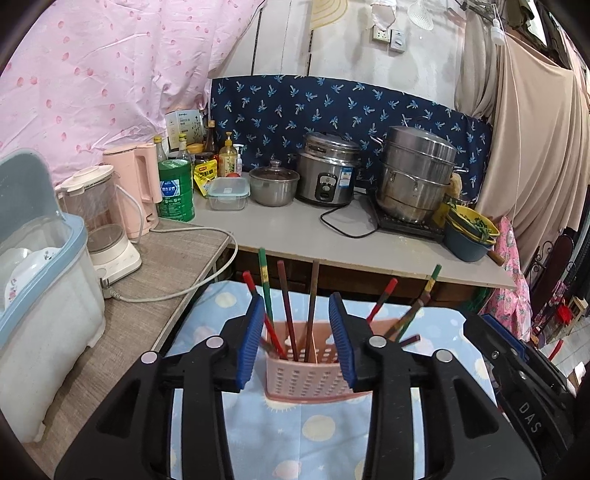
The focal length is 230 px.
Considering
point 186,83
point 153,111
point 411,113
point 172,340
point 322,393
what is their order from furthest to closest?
point 411,113 → point 186,83 → point 153,111 → point 172,340 → point 322,393

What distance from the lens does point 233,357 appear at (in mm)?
72

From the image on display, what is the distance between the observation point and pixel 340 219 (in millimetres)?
794

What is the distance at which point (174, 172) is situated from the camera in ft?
1.82

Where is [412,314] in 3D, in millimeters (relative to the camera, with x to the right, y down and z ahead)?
(160, 104, 270)

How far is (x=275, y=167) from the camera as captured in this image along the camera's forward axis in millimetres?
797

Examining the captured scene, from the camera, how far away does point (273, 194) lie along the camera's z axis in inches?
31.30

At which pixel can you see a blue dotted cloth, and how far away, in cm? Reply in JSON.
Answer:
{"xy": [316, 431], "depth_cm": 25.1}

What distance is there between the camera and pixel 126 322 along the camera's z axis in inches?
11.80

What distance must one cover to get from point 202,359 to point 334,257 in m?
0.55

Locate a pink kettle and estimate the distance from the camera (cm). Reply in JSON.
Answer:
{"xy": [135, 188], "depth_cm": 45.4}

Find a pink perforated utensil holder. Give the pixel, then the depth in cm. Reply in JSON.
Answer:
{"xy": [311, 379], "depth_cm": 24.8}

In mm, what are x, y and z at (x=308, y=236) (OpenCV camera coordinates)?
(39, -7, 670)

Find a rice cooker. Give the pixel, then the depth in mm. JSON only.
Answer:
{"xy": [325, 174], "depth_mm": 779}

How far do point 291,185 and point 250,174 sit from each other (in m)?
0.15

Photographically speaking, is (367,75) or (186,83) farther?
(367,75)

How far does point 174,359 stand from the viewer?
0.224 feet

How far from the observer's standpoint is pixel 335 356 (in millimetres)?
325

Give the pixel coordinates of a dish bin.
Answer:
[40,295]

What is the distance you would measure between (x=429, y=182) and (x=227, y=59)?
1132 millimetres

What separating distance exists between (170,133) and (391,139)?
34.60 inches

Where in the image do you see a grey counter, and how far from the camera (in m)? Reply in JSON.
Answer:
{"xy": [295, 230], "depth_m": 0.695}

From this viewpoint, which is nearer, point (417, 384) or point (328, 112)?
point (417, 384)
